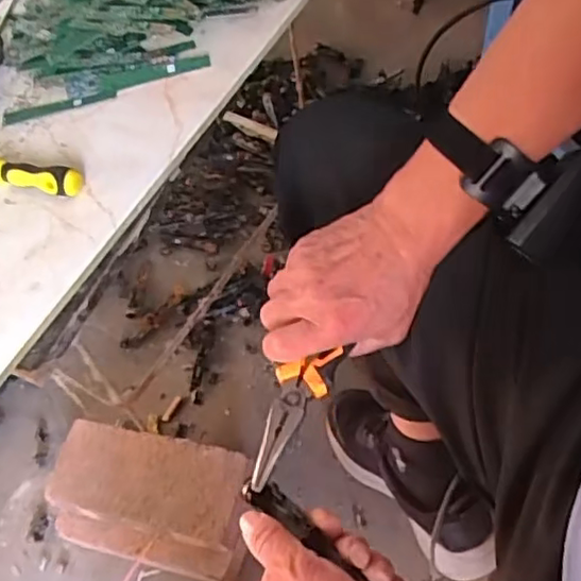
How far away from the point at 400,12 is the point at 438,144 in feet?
2.625

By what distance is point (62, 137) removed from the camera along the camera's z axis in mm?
540

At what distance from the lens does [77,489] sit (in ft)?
2.433

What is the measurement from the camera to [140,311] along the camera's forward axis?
946 mm

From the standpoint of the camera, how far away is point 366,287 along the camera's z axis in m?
0.427

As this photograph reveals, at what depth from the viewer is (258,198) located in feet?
3.317

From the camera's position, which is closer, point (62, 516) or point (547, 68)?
point (547, 68)

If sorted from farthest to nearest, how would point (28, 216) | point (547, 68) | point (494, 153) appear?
1. point (28, 216)
2. point (494, 153)
3. point (547, 68)

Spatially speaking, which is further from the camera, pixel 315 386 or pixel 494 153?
pixel 315 386

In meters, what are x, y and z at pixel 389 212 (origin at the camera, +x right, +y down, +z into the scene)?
(0.063, -0.050, 0.429)

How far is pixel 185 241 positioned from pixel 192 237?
13mm

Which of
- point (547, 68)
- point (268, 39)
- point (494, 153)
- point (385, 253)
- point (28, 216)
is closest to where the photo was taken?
point (547, 68)

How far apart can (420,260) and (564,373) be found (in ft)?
0.362

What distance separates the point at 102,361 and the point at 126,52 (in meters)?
0.483

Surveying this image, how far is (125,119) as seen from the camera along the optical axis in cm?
54.4

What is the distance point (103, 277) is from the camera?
0.485 m

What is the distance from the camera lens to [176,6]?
1.877 feet

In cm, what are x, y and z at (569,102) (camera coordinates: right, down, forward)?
(14.7, -10.0, 35.6)

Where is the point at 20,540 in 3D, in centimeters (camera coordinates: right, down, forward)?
(-32.3, 29.8, 80.0)

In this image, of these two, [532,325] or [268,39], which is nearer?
[532,325]

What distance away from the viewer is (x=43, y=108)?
1.834ft

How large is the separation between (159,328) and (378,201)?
0.556m

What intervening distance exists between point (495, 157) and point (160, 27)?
333 mm
